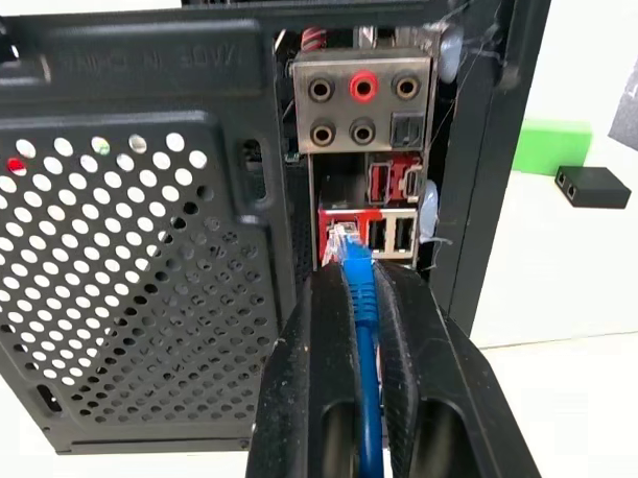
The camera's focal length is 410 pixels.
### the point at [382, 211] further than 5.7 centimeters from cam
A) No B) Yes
B) Yes

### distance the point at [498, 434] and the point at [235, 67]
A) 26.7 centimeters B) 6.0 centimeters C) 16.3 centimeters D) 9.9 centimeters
D) 9.9 centimeters

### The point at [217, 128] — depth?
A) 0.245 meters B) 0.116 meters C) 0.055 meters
B) 0.116 meters

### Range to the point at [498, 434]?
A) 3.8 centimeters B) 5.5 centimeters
B) 5.5 centimeters

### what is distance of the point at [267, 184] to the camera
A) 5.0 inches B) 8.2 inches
A) 5.0 inches

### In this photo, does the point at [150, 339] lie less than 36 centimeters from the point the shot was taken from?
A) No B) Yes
B) Yes

